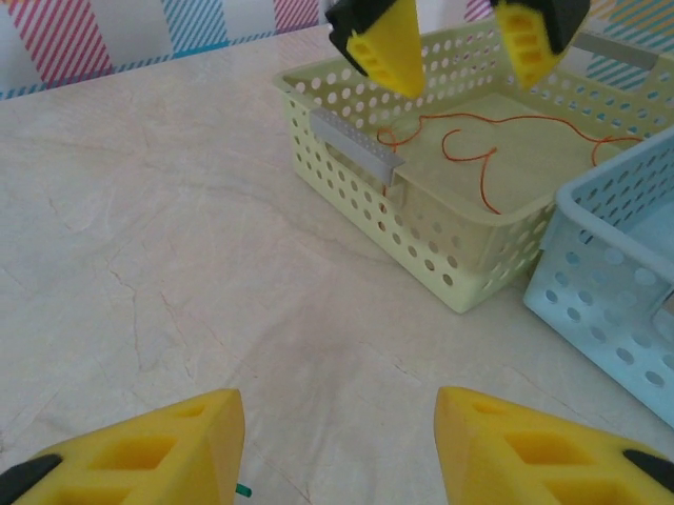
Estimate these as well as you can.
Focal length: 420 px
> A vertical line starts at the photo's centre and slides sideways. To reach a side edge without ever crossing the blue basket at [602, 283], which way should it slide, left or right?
Left.
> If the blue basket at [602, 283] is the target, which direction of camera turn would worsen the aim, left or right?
Left.
